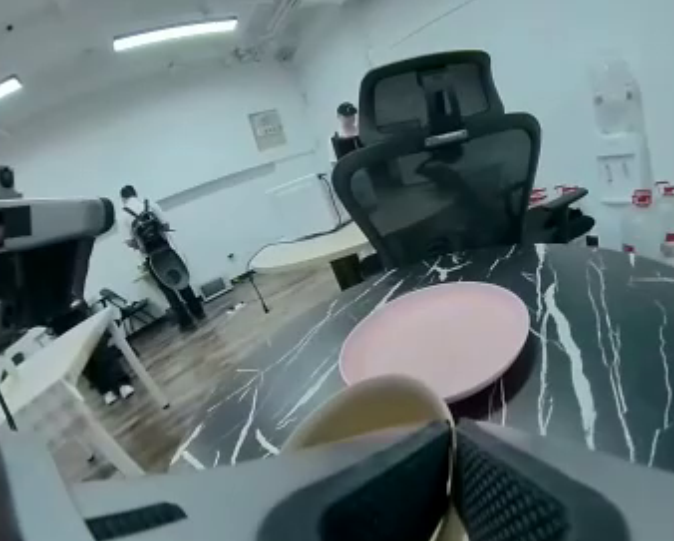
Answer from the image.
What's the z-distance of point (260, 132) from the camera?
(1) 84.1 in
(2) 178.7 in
2
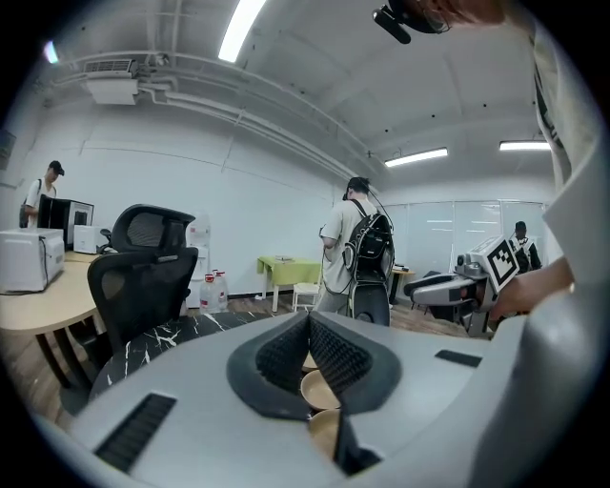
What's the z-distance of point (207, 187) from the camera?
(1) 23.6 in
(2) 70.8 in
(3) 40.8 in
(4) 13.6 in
2
